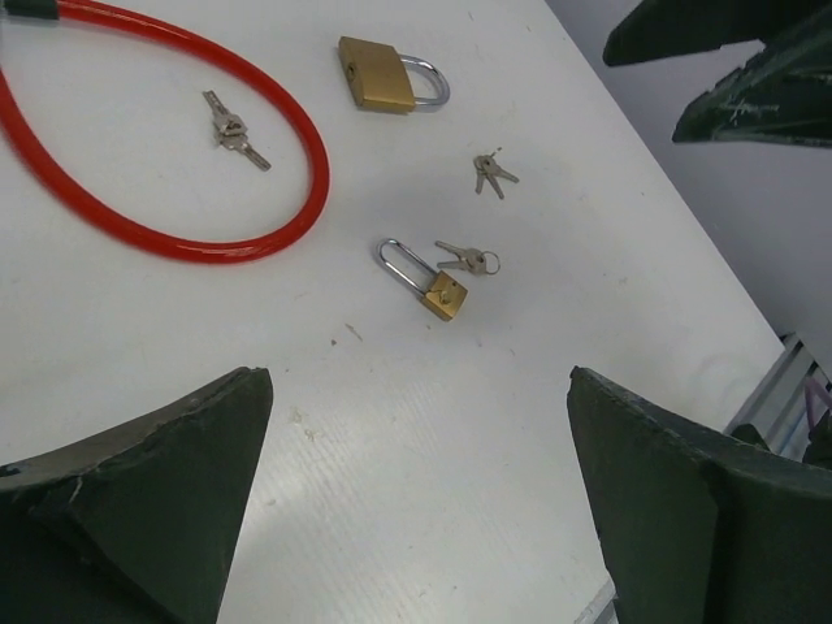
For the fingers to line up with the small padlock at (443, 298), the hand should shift 17 mm right.
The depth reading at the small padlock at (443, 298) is 362 mm.
